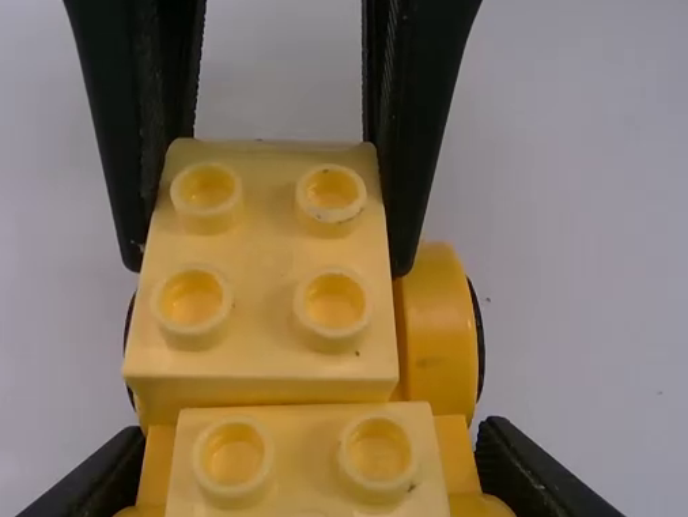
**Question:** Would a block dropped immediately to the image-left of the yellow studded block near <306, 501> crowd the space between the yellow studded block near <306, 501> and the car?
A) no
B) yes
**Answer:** A) no

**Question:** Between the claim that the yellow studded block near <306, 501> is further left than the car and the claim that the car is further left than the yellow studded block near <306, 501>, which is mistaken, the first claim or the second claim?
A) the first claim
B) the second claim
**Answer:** B) the second claim

